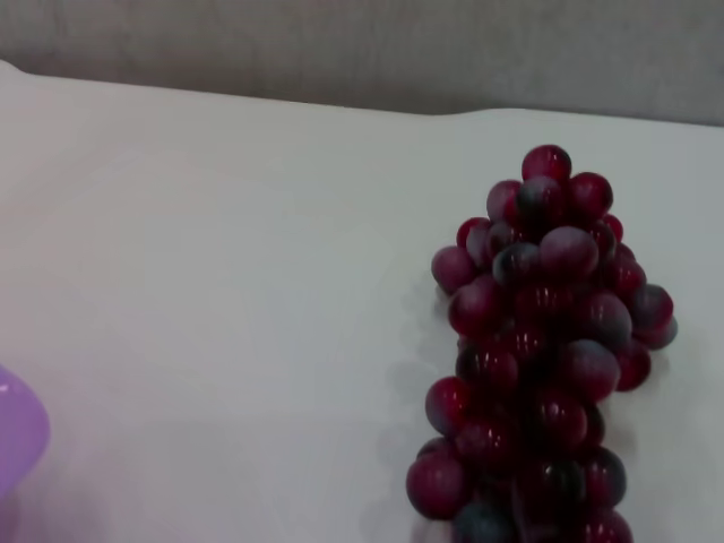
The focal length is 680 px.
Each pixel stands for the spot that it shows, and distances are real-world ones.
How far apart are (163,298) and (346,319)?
0.269ft

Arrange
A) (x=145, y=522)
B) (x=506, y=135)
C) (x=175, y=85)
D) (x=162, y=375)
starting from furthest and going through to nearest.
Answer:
(x=175, y=85)
(x=506, y=135)
(x=162, y=375)
(x=145, y=522)

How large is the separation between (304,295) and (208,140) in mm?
175

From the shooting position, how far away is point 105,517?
0.21 m

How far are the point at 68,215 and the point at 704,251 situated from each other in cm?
31.9

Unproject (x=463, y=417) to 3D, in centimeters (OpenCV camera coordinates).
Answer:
(2.8, 4.3, 20.5)

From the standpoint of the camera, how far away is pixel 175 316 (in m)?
0.29

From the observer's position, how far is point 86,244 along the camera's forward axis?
0.34 meters

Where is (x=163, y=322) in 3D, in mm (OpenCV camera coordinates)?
(-86, 21, 288)

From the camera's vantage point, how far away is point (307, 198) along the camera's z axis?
1.228ft

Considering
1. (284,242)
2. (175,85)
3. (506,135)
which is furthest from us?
(175,85)

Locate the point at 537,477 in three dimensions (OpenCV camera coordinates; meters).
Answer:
(0.044, 0.054, 0.180)

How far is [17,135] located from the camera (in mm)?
438

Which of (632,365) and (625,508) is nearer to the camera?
(625,508)

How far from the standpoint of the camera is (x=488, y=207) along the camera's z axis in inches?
10.42

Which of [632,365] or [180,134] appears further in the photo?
[180,134]

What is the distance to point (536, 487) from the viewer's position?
0.18 meters

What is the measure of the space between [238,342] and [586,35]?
308mm

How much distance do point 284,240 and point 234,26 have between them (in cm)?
23.5

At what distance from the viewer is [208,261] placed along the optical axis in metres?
0.32

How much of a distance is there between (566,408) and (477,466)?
2.9 cm

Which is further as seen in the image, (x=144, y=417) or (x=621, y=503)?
(x=144, y=417)

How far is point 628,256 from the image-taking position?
26.2 centimetres
